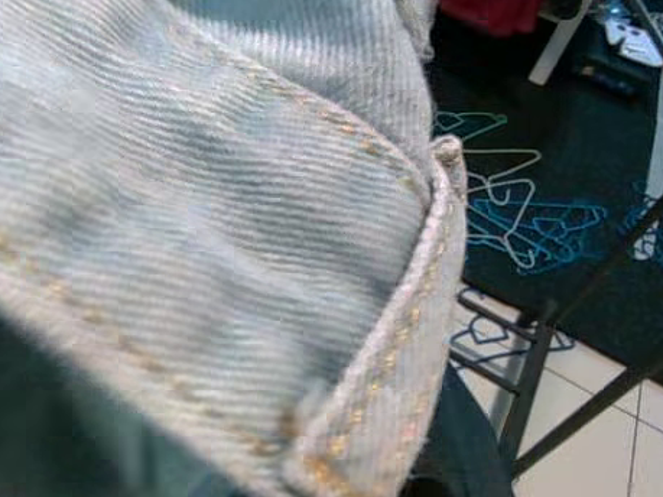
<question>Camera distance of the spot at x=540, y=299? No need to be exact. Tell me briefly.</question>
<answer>It's about 105 cm away.</answer>
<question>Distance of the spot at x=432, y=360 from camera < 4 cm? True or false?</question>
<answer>false</answer>
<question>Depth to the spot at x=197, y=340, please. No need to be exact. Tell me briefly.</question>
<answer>The spot at x=197, y=340 sits about 6 cm away.</answer>
